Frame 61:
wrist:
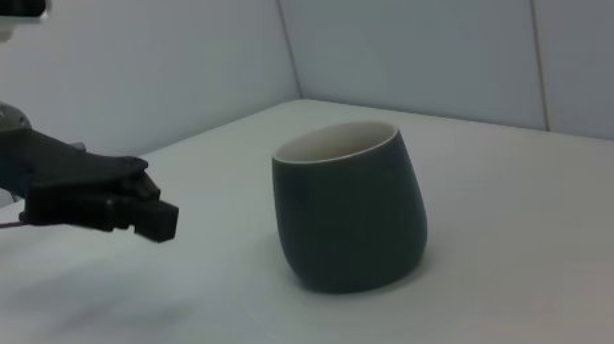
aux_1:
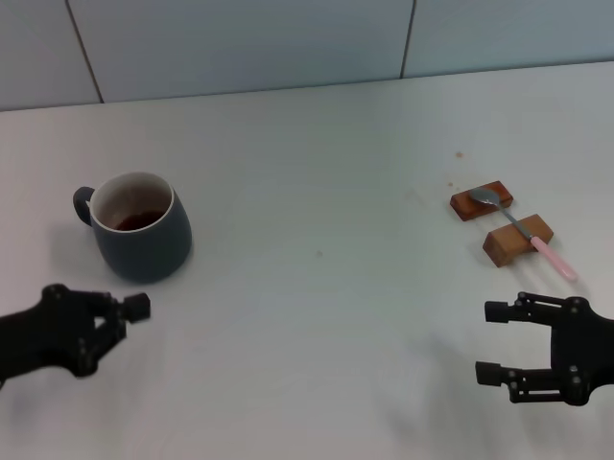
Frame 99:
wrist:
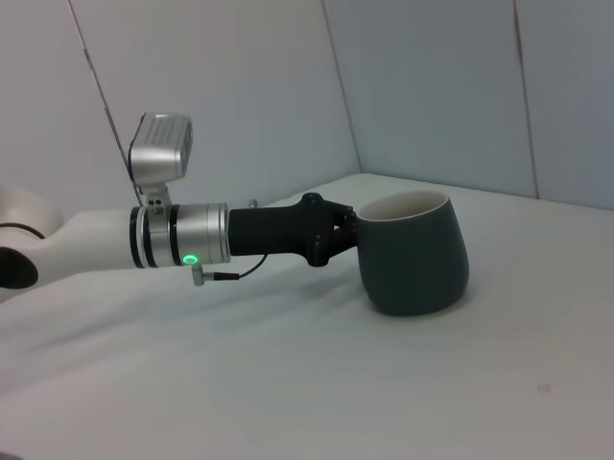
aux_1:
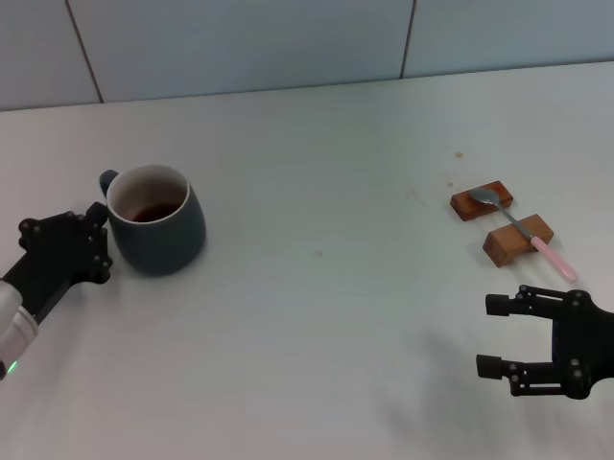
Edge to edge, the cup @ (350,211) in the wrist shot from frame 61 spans 9.0 cm.
